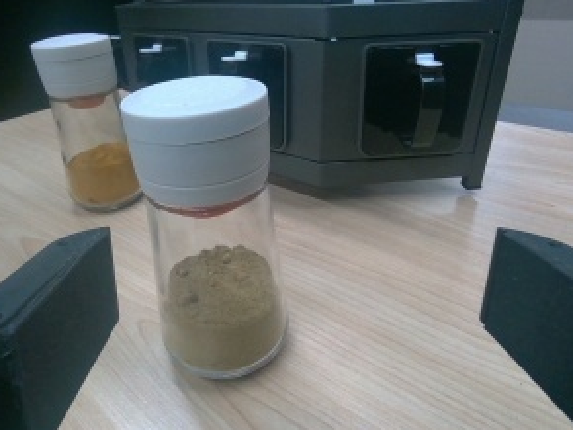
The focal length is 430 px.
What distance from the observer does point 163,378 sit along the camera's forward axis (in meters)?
0.230

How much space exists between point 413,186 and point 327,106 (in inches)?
5.45

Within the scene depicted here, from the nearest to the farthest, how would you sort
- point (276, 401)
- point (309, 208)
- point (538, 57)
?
point (276, 401)
point (309, 208)
point (538, 57)

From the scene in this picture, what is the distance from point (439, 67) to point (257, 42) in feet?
0.461

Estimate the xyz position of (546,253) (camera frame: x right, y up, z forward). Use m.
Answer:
(0.052, -0.008, 0.087)

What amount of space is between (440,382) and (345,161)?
0.621 ft

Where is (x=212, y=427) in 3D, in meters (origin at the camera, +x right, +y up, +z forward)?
(-0.036, -0.103, 0.204)

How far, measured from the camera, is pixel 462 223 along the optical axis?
0.361 meters

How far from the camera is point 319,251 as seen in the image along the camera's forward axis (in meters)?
0.332

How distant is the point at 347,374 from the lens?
0.231m

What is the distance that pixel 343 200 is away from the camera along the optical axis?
40.2 centimetres

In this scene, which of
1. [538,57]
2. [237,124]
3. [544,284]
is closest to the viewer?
[544,284]

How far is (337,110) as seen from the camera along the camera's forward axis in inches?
13.15

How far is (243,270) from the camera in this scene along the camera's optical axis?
0.198m

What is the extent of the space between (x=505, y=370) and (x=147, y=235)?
0.275m

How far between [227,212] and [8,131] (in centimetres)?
61.1

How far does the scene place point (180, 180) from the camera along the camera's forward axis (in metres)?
0.168

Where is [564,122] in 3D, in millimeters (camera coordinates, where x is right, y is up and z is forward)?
(870, 292, 1385)

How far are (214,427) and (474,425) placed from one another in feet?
0.406

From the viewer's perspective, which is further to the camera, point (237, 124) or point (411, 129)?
point (411, 129)

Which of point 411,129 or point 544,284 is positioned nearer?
point 544,284

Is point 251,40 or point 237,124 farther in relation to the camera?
point 251,40

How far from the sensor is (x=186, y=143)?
16.0 cm
